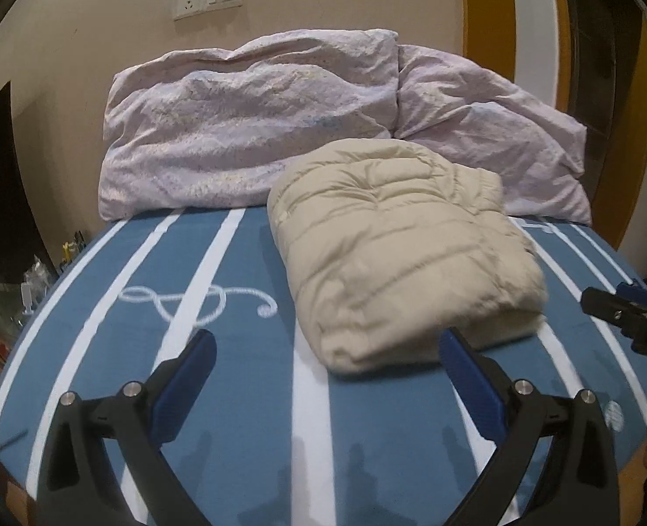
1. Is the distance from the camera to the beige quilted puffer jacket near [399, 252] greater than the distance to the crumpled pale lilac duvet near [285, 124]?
nope
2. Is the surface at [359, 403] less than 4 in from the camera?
nope
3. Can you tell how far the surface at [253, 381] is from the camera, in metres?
That's 0.205 m.
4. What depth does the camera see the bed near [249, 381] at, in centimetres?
20.5 cm from the camera.
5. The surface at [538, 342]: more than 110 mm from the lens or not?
yep
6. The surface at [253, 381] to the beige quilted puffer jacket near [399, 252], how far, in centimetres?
roughly 16.0 cm
